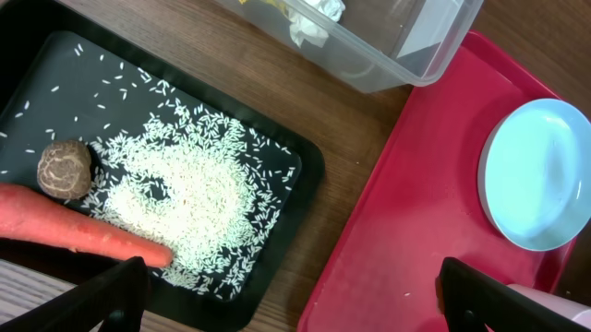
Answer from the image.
Question: How much do the fingers need to go left or right to get in line with the light blue plate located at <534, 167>? (Unit: metres)
Answer: right by 0.304 metres

Question: Would the hand remain short of the carrot following a 0.06 metres forward move along its axis? True or false?
Answer: true

Question: Do I correct left or right to get aligned with the black tray located at <199, 312>?
Answer: left

